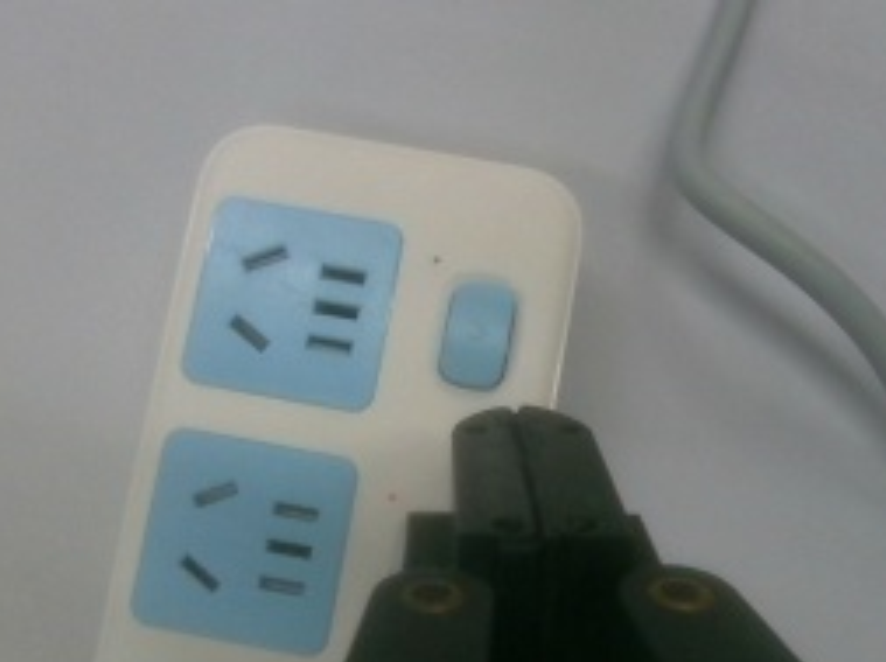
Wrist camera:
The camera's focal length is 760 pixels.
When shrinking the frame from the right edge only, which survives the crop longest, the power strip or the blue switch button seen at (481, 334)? the power strip
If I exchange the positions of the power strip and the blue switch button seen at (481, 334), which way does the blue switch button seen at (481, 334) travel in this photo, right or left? left
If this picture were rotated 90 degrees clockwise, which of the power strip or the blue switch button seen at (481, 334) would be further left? the power strip
